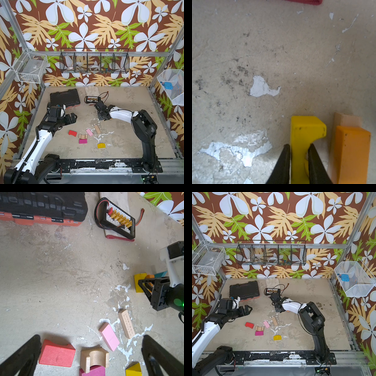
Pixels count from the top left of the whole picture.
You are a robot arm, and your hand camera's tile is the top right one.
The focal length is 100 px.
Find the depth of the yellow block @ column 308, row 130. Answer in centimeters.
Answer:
8.3 centimeters
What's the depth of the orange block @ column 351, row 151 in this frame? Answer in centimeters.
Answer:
8.5 centimeters
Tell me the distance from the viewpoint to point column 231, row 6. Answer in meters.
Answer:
0.114 meters
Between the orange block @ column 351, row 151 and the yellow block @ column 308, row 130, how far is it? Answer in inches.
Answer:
1.8 inches
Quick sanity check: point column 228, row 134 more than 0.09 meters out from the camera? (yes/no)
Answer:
yes
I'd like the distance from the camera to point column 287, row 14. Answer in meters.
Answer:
0.114 meters
